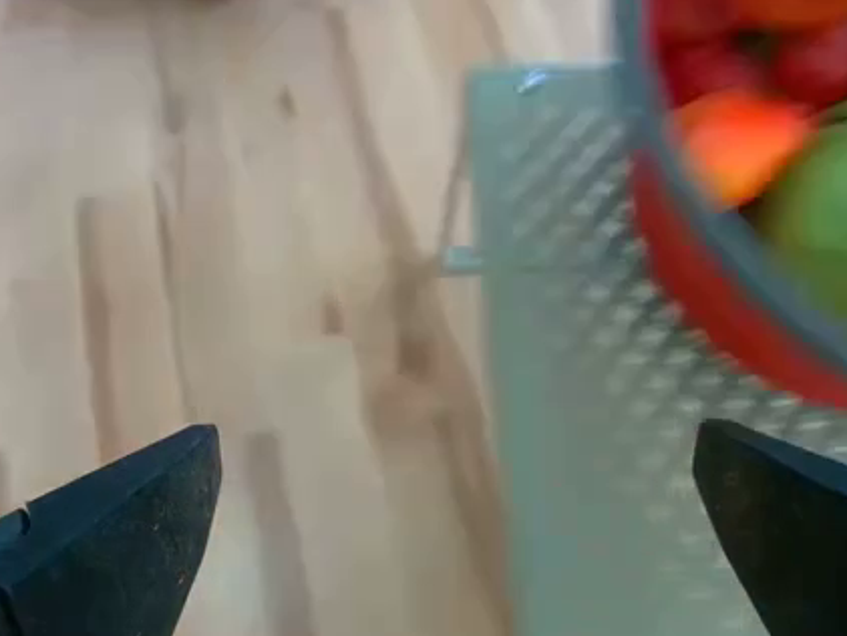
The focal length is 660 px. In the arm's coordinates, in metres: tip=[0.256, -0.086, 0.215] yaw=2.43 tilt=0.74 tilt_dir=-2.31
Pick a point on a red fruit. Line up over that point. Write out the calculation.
Red fruit: at (825, 61)
Going straight down, the gripper lands at: (420, 558)
Error right in the picture ≈ 0.098 m
Error up in the picture ≈ 0.110 m
Picture right, in the arm's axes = (cos(yaw), sin(yaw)) = (cos(2.43), sin(2.43)) = (-0.757, 0.653)
Picture up, in the arm's axes = (-sin(yaw), cos(yaw)) = (-0.653, -0.757)
Move = error right × picture right + error up × picture up = 0.098 × (-0.757, 0.653) + 0.110 × (-0.653, -0.757) = (-0.146, -0.019) m
Goal = tip + move = (0.256, -0.086) + (-0.146, -0.019) = (0.110, -0.105) m
Distance to move = √((-0.146)² + (-0.019)²) = 0.147 m
Lined up before moving (within 0.02 m)? 0.147 ≥ 0.02, so no
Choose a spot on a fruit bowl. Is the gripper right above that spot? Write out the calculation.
Fruit bowl: at (825, 351)
Going straight down, the gripper lands at: (420, 558)
Error right in the picture ≈ 0.071 m
Error up in the picture ≈ 0.025 m
Picture right, in the arm's axes = (cos(yaw), sin(yaw)) = (cos(2.43), sin(2.43)) = (-0.757, 0.653)
Picture up, in the arm's axes = (-sin(yaw), cos(yaw)) = (-0.653, -0.757)
Move = error right × picture right + error up × picture up = 0.071 × (-0.757, 0.653) + 0.025 × (-0.653, -0.757) = (-0.070, 0.027) m
Goal = tip + move = (0.256, -0.086) + (-0.070, 0.027) = (0.186, -0.059) m
Distance to move = √((-0.070)² + 0.027²) = 0.075 m
Lined up (within 0.02 m)? 0.075 ≥ 0.02, so no
